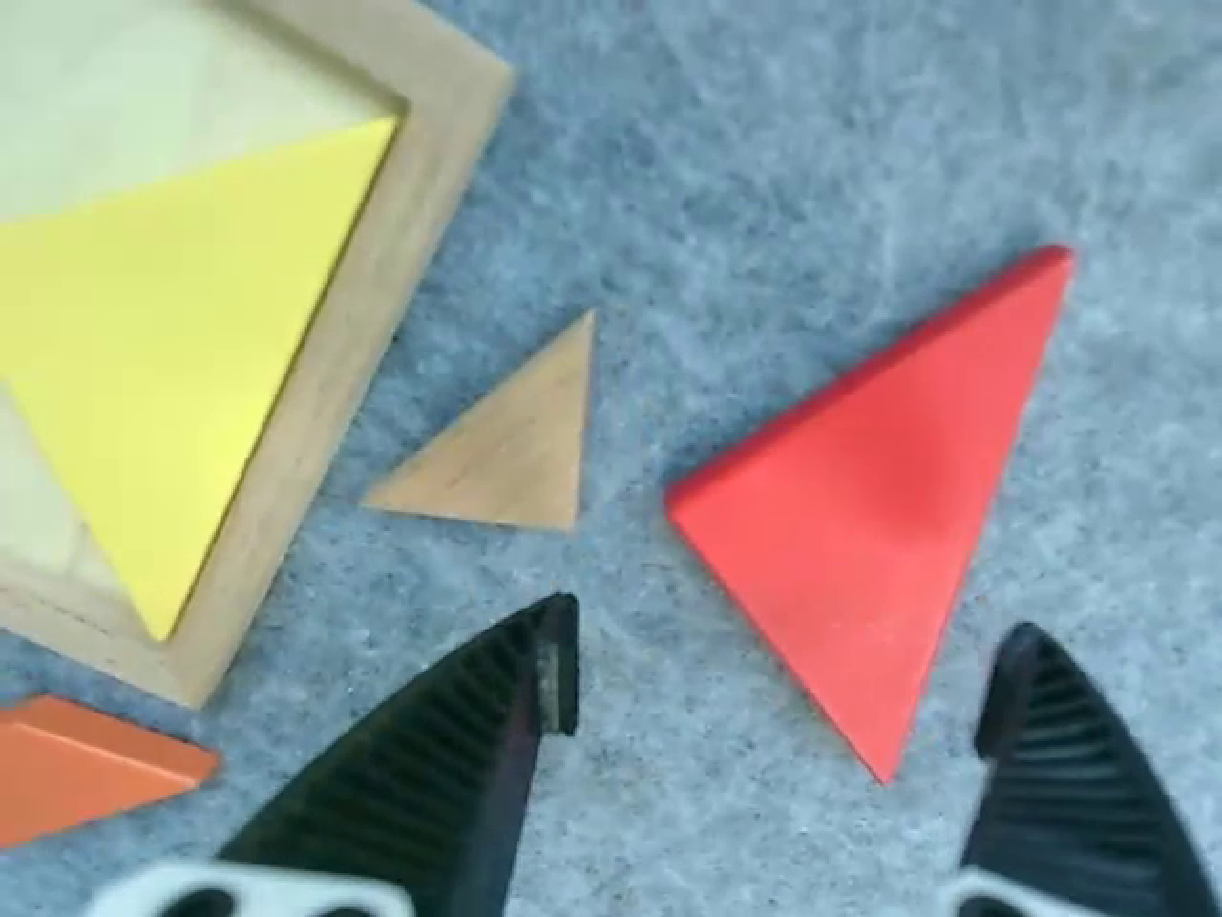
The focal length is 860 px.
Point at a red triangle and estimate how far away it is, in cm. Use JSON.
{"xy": [867, 516], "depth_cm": 13.2}
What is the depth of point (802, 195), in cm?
12.1
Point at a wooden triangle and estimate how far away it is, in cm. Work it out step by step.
Pixel: (508, 453)
Endpoints: (473, 403), (573, 524)
Apparent size = sqrt((573 - 473)^2 + (524 - 403)^2) = 157 px
Physical size ≈ 2.6 cm
Depth = focal length * physical size / apparent size = 860 * 2.6 / 157 = 14.2 cm
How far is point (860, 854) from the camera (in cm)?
17.1
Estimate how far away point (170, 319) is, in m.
0.119
